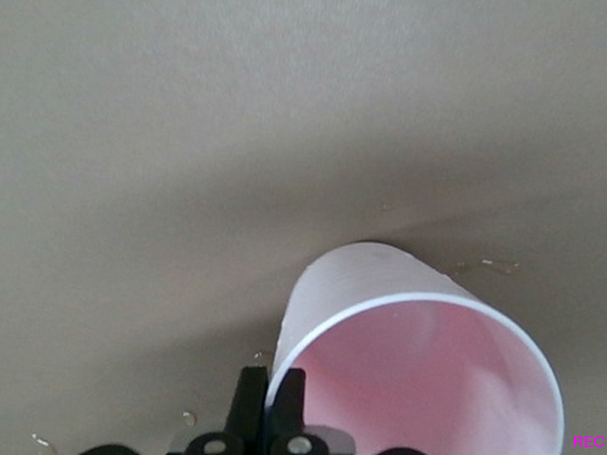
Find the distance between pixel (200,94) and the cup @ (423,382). Approximately 0.135 m
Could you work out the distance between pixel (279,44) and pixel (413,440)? Approximately 0.145 m
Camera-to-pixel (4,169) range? Approximately 0.219 m
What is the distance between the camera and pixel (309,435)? Approximately 0.126 m
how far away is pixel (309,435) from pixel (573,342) Approximately 0.142 m
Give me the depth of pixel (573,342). Approximately 0.224 m
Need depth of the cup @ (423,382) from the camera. Approximately 0.220 m
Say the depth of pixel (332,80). Approximately 0.205 m
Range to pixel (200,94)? Approximately 0.209 m
